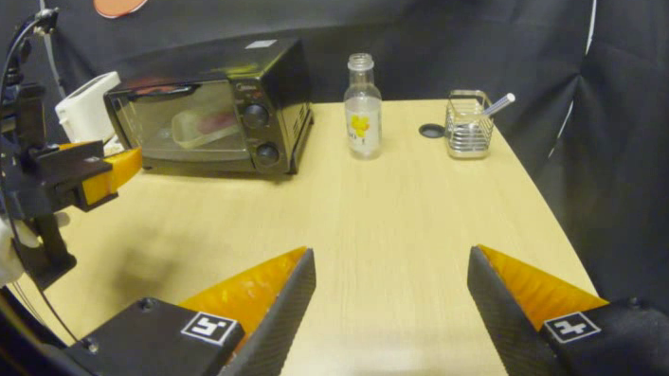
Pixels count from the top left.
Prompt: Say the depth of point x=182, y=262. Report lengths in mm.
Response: 388

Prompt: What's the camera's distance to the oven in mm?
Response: 433

